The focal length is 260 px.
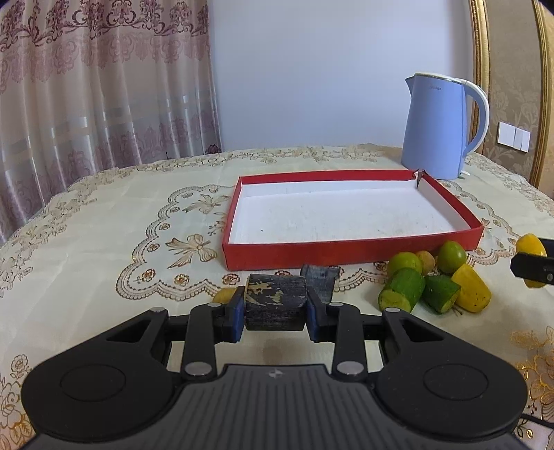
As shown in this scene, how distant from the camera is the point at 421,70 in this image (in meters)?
0.830

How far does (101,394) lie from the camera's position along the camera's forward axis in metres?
0.043

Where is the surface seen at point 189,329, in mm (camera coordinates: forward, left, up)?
(78, 28, -33)

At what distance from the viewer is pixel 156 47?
33.20 inches

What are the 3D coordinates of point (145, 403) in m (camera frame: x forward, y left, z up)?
(0.044, 0.030, -0.040)

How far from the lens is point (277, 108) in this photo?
1212 mm

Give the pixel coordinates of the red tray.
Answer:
(346, 254)

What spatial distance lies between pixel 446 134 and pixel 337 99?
783mm

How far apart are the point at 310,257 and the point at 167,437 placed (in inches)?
8.99

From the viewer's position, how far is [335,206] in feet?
1.223

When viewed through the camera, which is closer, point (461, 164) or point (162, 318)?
point (162, 318)

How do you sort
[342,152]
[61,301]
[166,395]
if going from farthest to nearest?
1. [342,152]
2. [61,301]
3. [166,395]

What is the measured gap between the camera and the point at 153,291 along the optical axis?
0.793 ft

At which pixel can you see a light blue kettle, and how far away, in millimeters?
(439, 128), 443 millimeters

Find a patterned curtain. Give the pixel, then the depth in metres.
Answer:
(103, 86), 0.717 metres

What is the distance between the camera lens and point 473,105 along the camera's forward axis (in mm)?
707

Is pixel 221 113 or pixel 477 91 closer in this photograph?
pixel 477 91

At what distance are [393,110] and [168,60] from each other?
108.7 centimetres

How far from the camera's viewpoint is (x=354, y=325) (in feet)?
0.270

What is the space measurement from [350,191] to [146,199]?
14.41 inches
